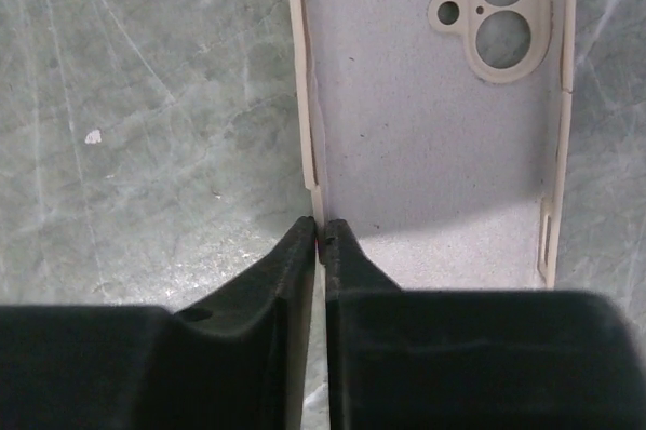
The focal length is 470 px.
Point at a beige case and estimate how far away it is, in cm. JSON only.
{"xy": [434, 130], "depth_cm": 14.7}
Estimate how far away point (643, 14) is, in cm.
13.9
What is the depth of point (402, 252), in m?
0.160
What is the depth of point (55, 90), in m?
0.139
